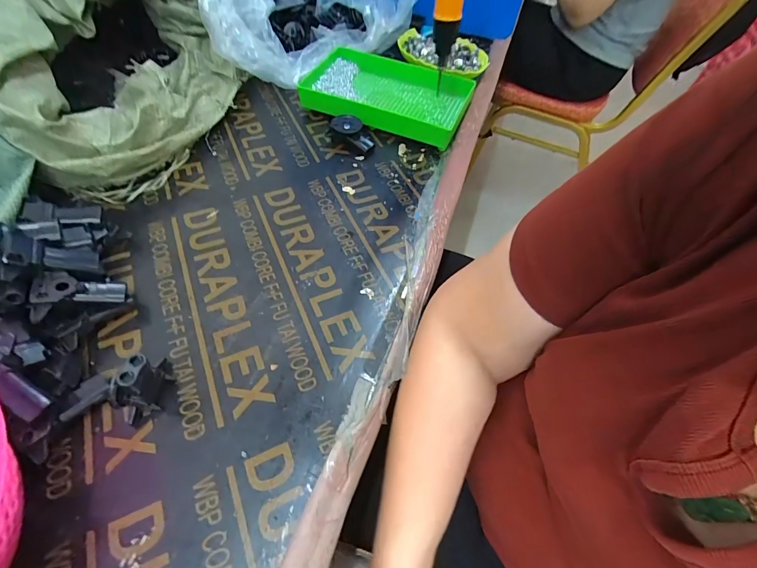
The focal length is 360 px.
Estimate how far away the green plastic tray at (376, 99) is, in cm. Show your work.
Edges: (302, 78), (459, 126)
Real span ≈ 26.4 cm
Span in pixels = sqrt((459 - 302)^2 + (126 - 78)^2) = 164 px
Distance = focal length * real span / span in pixels = 360 * 26.4 / 164 = 58.0 cm
